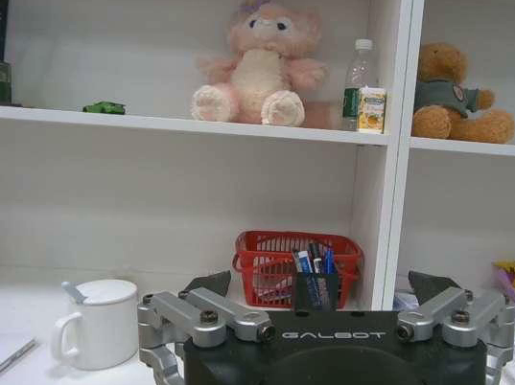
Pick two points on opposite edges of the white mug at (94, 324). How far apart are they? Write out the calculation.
Actual span ≈ 12.0 cm
Endpoints: (94, 281), (94, 370)
Span in the image = 370 − 281 = 89 px
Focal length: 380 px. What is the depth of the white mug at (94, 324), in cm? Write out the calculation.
Distance from the camera = focal length × actual span ÷ span in the image = 380 × 12.0 ÷ 89 = 51.2 cm
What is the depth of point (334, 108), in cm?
79.3
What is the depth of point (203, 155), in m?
0.84
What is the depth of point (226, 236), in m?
0.87
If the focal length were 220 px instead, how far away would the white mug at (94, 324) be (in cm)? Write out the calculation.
Distance from the camera = focal length × actual span ÷ span in the image = 220 × 12.0 ÷ 89 = 29.7 cm
